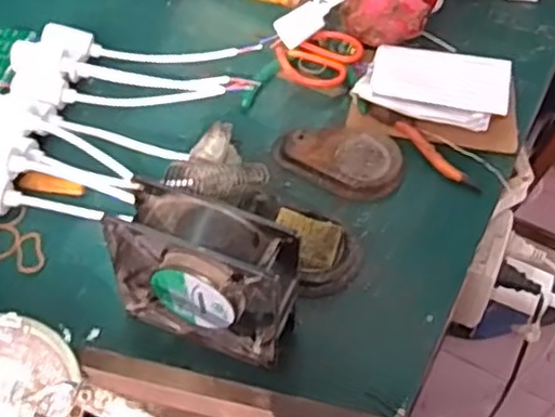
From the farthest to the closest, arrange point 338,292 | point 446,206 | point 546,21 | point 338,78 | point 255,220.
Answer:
point 546,21 → point 338,78 → point 446,206 → point 338,292 → point 255,220

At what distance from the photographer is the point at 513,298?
68.6 centimetres

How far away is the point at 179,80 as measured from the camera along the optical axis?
0.691 metres

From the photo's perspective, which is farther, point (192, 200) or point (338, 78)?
point (338, 78)

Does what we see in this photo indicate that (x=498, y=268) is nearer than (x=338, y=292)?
No

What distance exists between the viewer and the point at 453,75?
0.664 metres

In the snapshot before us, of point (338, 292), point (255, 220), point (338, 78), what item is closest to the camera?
point (255, 220)

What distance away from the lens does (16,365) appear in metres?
0.494

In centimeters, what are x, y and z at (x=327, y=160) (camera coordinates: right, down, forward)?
(4.4, -4.2, 62.1)

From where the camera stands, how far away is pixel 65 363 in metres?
0.478

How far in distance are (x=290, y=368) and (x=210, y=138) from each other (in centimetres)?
20.9

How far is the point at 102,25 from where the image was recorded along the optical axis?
2.450 feet

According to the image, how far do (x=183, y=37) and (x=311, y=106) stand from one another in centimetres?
16.3

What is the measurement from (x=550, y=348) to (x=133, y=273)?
3.535 feet

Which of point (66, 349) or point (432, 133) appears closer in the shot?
point (66, 349)

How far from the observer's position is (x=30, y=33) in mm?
698

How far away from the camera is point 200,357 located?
52.2 cm

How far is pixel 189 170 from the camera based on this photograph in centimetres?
58.5

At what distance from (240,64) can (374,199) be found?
20.3cm

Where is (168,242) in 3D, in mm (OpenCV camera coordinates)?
(-72, 22, 481)

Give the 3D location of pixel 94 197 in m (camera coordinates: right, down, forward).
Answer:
(-0.154, -0.010, 0.610)

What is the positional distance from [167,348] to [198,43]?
343 millimetres

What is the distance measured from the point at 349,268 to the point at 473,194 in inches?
5.74
